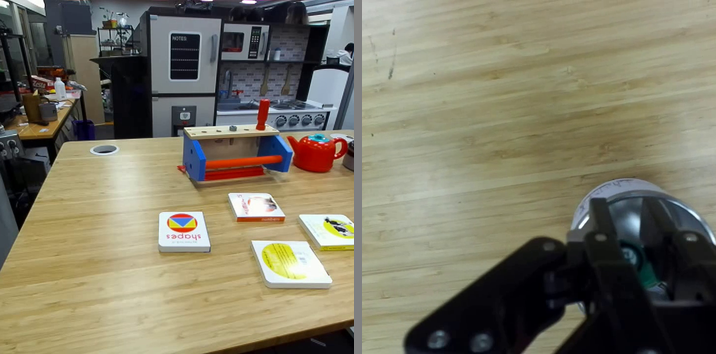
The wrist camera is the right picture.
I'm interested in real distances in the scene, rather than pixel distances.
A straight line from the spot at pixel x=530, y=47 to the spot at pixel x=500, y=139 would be 0.076 metres long.
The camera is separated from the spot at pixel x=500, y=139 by 0.294 metres.
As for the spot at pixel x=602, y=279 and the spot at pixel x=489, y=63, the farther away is the spot at pixel x=489, y=63.
